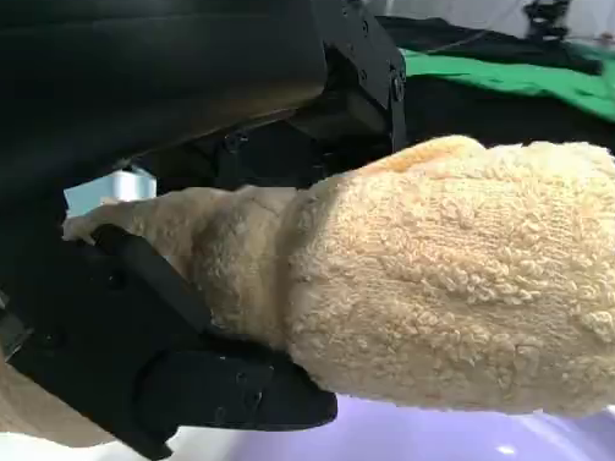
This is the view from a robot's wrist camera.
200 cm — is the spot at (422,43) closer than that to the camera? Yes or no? Yes.
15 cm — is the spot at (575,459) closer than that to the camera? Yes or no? No.
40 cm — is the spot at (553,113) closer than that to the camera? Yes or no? No.
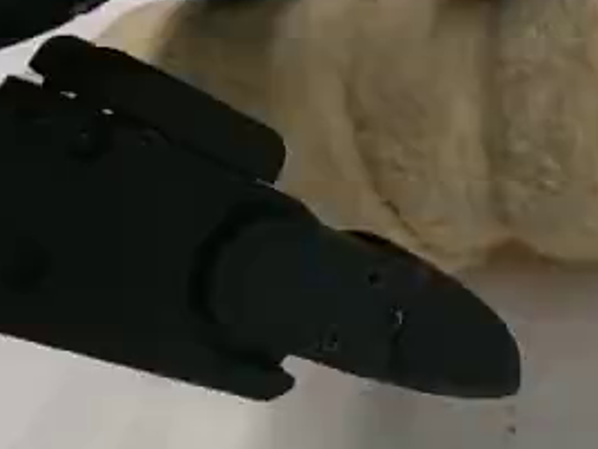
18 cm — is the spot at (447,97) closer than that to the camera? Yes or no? Yes.
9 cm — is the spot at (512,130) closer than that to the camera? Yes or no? No.
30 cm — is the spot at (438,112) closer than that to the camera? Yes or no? Yes.
